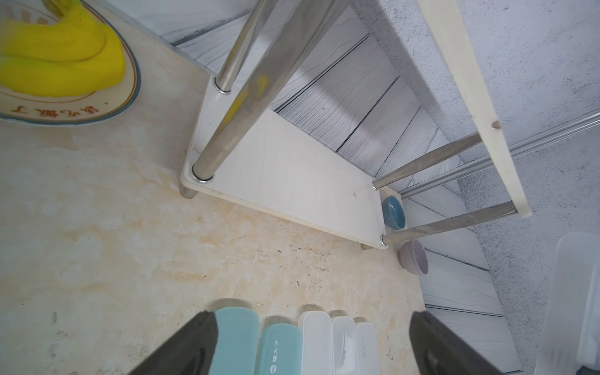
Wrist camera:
[request] Which one is more in the foreground, the point at 59,252 or the point at 283,167?
A. the point at 283,167 B. the point at 59,252
[reply] B
[request] Range to the point at 207,101?
A. 660 millimeters B. 317 millimeters
[reply] B
[request] The point at 113,312 and the point at 453,221: which one is nearer to the camera?
A. the point at 113,312 B. the point at 453,221
[reply] A
